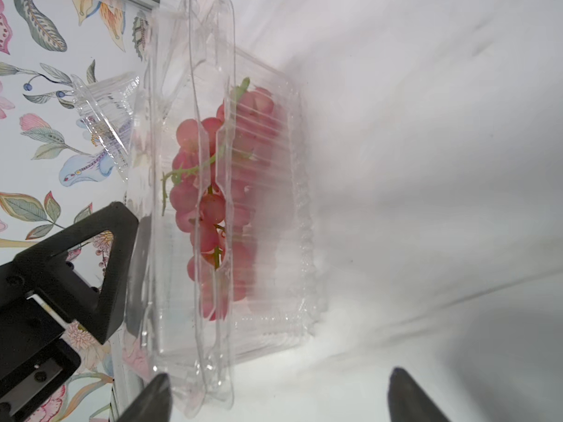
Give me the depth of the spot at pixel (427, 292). 110mm or so.
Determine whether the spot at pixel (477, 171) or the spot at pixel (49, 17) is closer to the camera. The nearer one is the spot at pixel (477, 171).
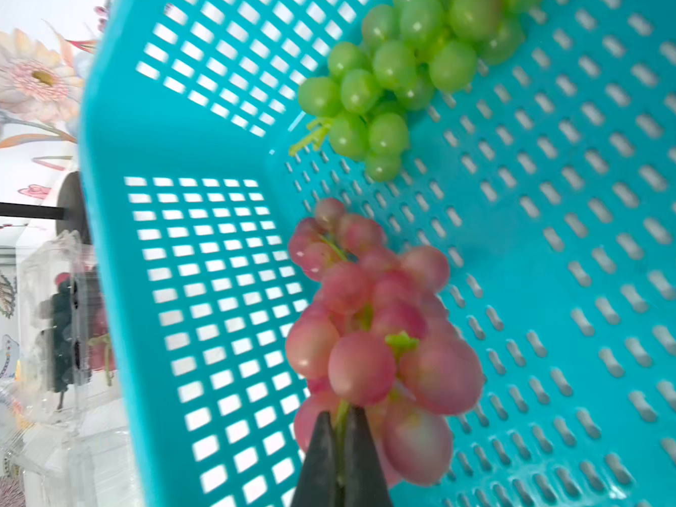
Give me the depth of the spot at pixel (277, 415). 157mm or so.
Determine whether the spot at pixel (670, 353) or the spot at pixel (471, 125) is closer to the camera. The nearer one is the spot at pixel (670, 353).
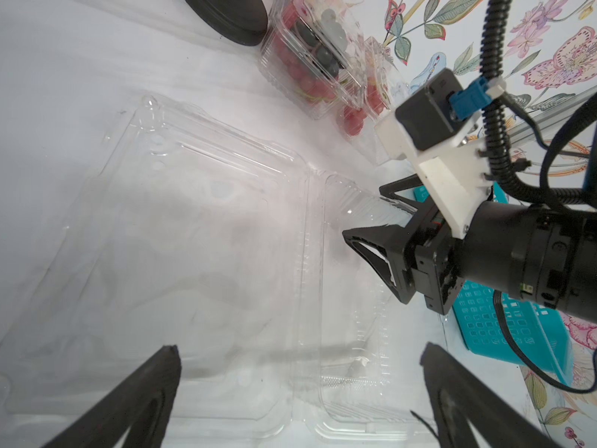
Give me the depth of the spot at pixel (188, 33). 228mm or so.
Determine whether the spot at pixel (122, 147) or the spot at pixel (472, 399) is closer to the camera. The nearer one is the spot at pixel (472, 399).
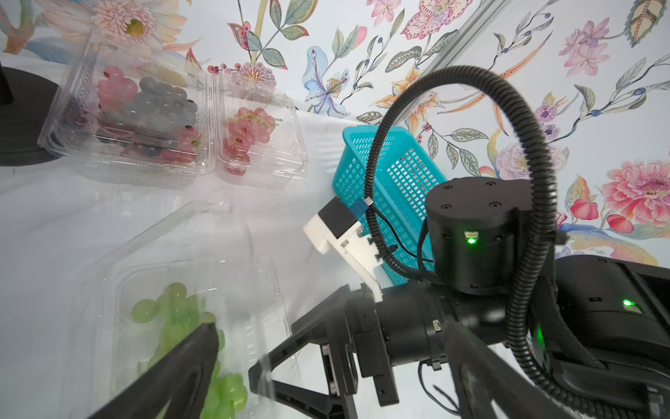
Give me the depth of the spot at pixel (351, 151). 370mm or so.
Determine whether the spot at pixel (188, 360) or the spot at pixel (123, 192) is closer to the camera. The nearer one is the spot at pixel (188, 360).
